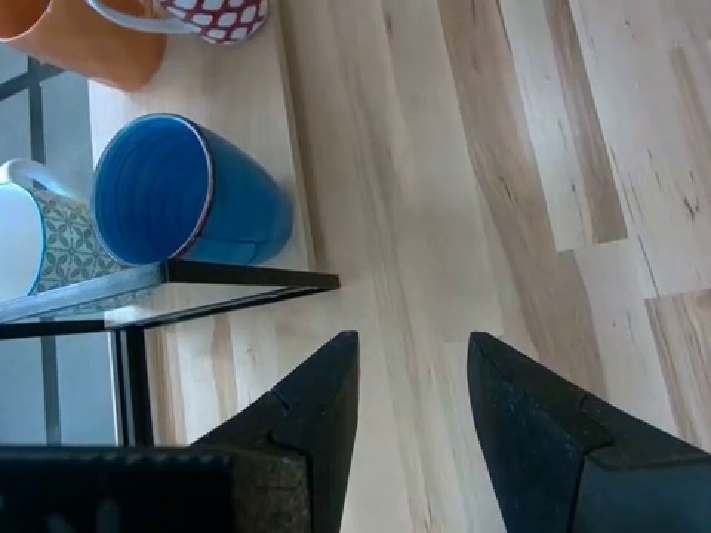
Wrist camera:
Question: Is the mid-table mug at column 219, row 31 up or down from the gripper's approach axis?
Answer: up

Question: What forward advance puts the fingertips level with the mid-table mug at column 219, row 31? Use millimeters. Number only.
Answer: 300

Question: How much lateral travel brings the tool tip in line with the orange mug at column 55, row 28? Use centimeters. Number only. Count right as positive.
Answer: -23.0

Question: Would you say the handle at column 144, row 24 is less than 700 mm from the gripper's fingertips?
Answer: Yes.

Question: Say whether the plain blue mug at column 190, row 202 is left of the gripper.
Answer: Yes.

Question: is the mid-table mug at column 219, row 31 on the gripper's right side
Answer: No.

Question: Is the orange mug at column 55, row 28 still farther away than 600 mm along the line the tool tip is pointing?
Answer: No.

